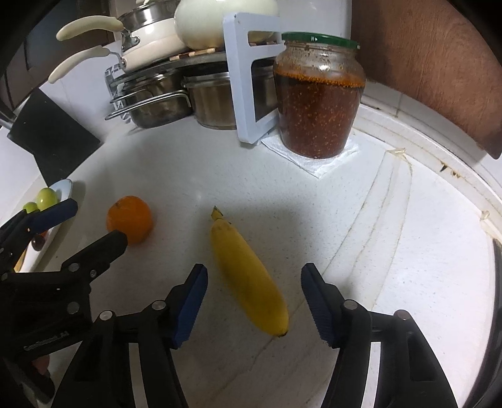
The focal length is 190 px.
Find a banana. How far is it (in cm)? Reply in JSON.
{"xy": [250, 282], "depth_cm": 11.1}
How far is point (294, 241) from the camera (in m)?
0.16
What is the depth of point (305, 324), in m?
0.11
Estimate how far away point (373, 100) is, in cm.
22.8
